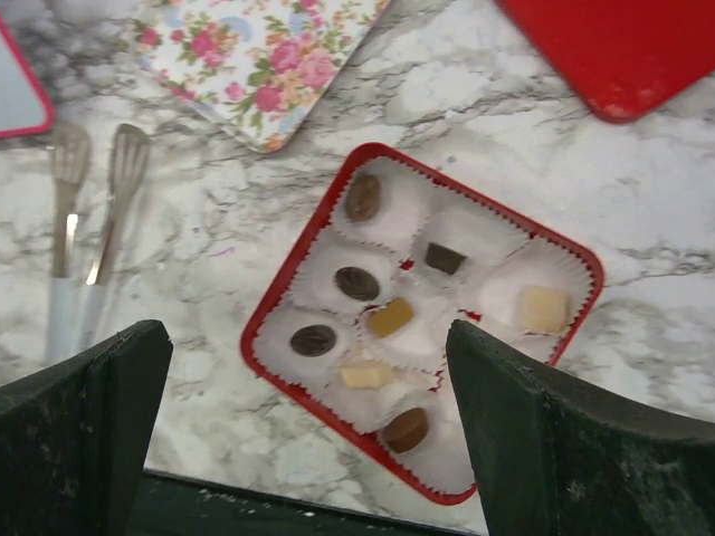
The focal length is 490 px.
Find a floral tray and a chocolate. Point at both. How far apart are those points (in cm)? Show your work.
Floral tray: at (248, 56), depth: about 43.3 cm
Chocolate: at (356, 284), depth: about 37.0 cm
Offset in the image plane: about 22.3 cm
Depth offset = 43.3 - 37.0 = 6.3 cm
Straight-line distance = sqrt(offset in the image plane^2 + depth offset^2) = sqrt(22.3^2 + 6.3^2) = 23.2 cm
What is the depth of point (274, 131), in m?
0.417
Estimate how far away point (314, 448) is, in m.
0.379
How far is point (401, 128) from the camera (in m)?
0.389
